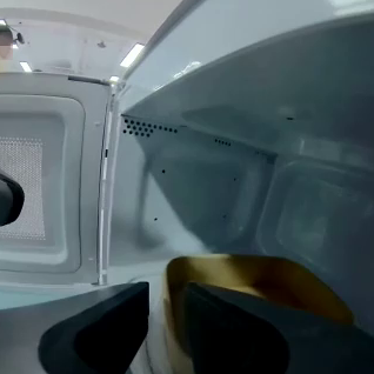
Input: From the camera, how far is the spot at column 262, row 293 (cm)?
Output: I'd say 16.7 centimeters.
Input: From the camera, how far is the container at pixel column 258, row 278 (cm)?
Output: I'd say 17.5 centimeters.
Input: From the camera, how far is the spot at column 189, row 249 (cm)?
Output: I'd say 25.4 centimeters.
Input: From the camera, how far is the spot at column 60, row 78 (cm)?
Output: I'd say 12.5 centimeters.
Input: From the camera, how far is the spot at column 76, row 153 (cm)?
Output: I'd say 14.9 centimeters.
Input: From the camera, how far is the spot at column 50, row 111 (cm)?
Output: I'd say 12.9 centimeters.
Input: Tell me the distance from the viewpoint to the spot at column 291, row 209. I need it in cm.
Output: Roughly 27.9 centimeters.
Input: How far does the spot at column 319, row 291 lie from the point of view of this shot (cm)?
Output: The spot at column 319, row 291 sits about 14.9 centimeters away.
